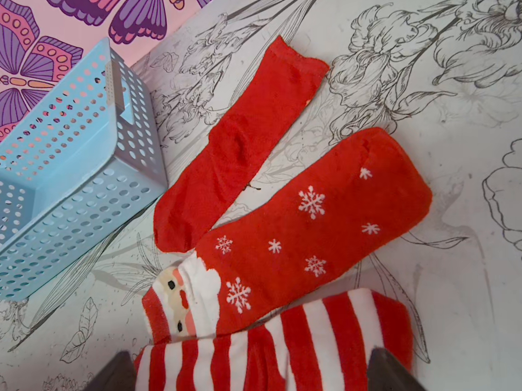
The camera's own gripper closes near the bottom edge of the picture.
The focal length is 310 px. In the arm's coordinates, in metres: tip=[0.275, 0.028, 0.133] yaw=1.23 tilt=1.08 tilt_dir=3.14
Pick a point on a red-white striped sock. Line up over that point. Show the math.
Red-white striped sock: at (299, 376)
Where the gripper would land: (351, 376)
Offset right in the picture ≈ -0.033 m
Offset up in the picture ≈ 0.000 m
Picture right, in the arm's axes = (cos(yaw), sin(yaw)) = (cos(1.23), sin(1.23)) = (0.334, 0.942)
Picture up, in the arm's axes = (-sin(yaw), cos(yaw)) = (-0.942, 0.334)
Move = offset right · picture right + offset up · picture up = -0.033 · (0.334, 0.942) + 0.000 · (-0.942, 0.334) = (-0.011, -0.031) m
Target = tip + move = (0.275, 0.028) + (-0.011, -0.031) = (0.264, -0.003) m
Distance to move = √((-0.011)² + (-0.031)²) = 0.033 m
Lined up already (within 0.02 m)? 0.033 ≥ 0.02, so no
